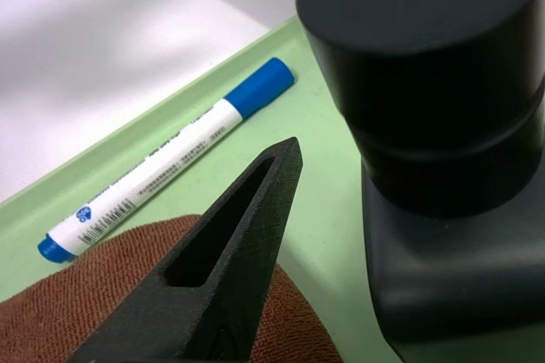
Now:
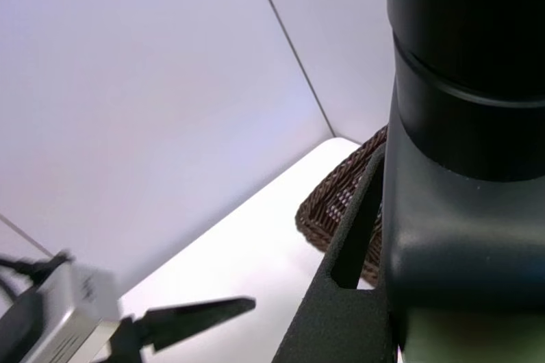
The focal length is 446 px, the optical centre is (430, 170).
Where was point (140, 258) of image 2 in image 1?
out of view
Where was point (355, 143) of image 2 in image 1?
out of view
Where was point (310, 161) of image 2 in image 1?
out of view
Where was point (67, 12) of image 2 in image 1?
out of view
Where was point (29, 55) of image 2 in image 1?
out of view
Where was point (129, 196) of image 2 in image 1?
out of view
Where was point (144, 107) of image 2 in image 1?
out of view
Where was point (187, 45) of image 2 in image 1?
out of view
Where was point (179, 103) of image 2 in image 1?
out of view
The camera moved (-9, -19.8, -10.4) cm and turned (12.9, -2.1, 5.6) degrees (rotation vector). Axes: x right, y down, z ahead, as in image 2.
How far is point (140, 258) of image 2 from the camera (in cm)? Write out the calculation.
In image 1: out of view, so can't triangulate
Depth ≈ 61.0 cm
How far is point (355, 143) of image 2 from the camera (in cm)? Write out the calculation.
In image 1: out of view, so can't triangulate
Depth ≈ 74.4 cm
